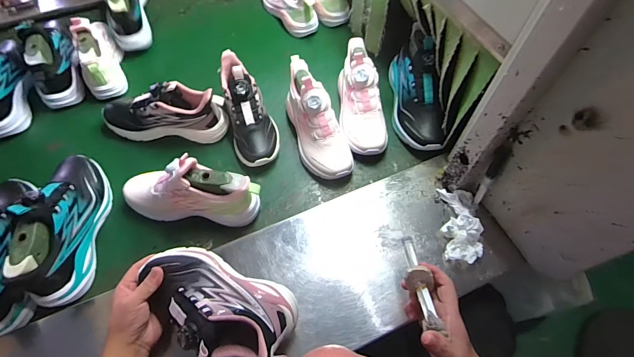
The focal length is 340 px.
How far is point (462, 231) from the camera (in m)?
0.565
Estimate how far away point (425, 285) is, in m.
0.424
